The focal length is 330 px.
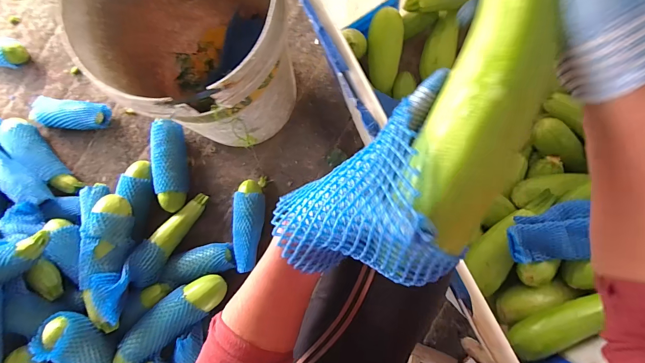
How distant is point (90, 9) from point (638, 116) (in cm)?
64.7

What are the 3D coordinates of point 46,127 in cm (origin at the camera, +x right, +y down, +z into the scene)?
(-66.6, -12.9, 78.4)

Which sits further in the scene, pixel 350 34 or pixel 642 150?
pixel 350 34

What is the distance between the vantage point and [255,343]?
29.9 centimetres

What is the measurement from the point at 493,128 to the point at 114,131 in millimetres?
844

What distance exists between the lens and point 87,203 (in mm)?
704

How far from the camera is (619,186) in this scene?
221mm

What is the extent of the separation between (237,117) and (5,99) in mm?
721

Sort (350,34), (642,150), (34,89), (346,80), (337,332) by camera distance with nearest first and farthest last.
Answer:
1. (642,150)
2. (337,332)
3. (346,80)
4. (350,34)
5. (34,89)

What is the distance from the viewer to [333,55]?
409mm

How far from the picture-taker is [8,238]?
2.086 ft

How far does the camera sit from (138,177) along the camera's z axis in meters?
0.719

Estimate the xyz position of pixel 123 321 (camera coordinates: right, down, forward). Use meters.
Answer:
(-0.392, 0.274, 0.638)

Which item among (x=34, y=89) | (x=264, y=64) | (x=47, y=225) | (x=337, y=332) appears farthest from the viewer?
(x=34, y=89)

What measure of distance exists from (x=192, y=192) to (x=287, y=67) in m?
0.377

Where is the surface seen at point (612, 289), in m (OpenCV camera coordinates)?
(0.227, 0.085, 0.255)

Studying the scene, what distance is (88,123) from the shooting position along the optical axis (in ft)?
2.468

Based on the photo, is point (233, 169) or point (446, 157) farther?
point (233, 169)

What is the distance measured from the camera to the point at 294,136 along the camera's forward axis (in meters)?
0.794

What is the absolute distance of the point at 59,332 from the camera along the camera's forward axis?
1.862 ft

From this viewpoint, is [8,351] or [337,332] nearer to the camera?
[337,332]

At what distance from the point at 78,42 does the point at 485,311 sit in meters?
0.634
